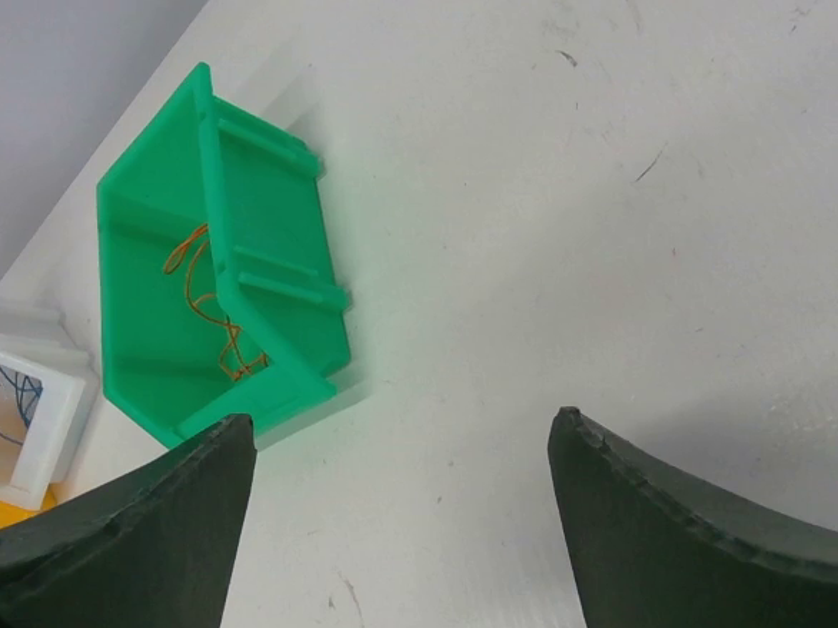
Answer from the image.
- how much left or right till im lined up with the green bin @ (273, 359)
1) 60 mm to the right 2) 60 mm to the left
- 2
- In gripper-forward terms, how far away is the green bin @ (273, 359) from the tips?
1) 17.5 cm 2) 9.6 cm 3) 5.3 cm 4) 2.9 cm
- 2
